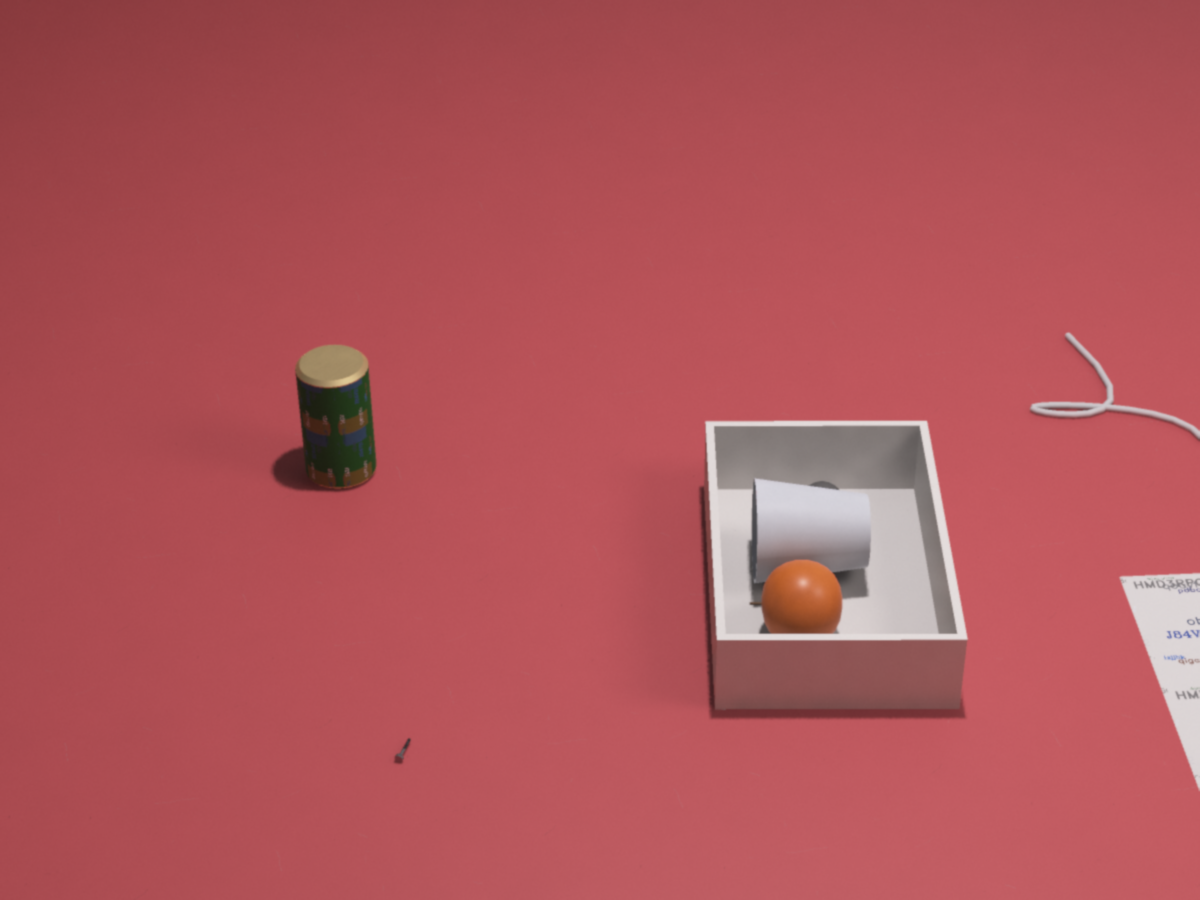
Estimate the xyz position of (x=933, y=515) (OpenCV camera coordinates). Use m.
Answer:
(0.288, 0.056, 1.967)

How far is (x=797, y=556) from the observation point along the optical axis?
194.4 cm

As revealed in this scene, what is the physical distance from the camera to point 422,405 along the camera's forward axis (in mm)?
2219

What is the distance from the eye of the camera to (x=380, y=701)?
1879 mm

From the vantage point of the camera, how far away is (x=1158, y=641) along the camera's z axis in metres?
1.931

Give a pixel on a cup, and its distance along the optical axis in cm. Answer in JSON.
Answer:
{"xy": [808, 527], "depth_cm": 193.9}

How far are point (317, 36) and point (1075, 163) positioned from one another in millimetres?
958

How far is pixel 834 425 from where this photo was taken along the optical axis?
2058 millimetres

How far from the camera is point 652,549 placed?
80.17 inches

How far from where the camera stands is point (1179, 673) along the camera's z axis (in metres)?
1.898

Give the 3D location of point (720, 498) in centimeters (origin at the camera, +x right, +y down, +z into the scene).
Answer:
(11.0, 4.4, 209.1)

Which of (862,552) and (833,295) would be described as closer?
(862,552)

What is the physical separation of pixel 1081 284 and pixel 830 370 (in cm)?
31.6

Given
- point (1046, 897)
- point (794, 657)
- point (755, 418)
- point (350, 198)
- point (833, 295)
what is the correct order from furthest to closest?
point (350, 198) → point (833, 295) → point (755, 418) → point (794, 657) → point (1046, 897)

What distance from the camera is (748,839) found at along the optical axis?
1.750 metres

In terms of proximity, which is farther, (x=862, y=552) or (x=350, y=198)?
(x=350, y=198)

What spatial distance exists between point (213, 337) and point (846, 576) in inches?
28.50

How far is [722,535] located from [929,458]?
19.7cm
